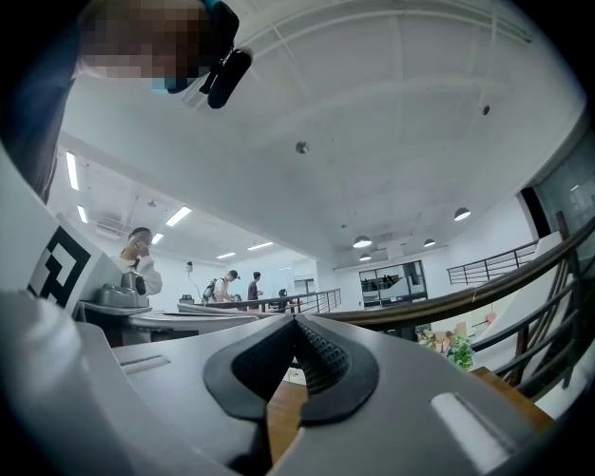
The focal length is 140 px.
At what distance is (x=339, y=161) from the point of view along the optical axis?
8.291ft

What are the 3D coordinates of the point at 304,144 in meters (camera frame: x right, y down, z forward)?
(0.091, -1.175, 1.639)

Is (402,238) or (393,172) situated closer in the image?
(393,172)

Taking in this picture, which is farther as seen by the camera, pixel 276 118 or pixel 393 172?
pixel 393 172

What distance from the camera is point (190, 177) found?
1.43 m

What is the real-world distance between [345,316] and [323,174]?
2.83 m

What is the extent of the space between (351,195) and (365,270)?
4196mm

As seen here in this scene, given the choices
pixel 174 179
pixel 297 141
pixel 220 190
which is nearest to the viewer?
pixel 174 179

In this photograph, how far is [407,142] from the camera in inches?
81.14

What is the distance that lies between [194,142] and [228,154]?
1.786 feet

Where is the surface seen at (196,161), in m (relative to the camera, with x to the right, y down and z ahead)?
(-1.275, -0.987, 1.480)

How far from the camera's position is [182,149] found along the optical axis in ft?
4.30

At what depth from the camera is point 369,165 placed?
2.59 m

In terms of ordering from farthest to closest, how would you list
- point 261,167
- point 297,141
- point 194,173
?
point 261,167 > point 297,141 > point 194,173

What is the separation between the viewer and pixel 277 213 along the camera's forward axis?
2.76 m

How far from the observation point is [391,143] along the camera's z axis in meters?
2.13

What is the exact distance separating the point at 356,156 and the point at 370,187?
3.186ft

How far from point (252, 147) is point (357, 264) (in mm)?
6046

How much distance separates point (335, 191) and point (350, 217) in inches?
45.07

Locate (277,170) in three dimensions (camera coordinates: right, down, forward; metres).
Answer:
(-0.398, -1.328, 2.670)

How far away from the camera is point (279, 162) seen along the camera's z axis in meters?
2.51

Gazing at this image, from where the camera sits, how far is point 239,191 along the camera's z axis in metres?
2.04

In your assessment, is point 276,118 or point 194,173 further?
point 276,118
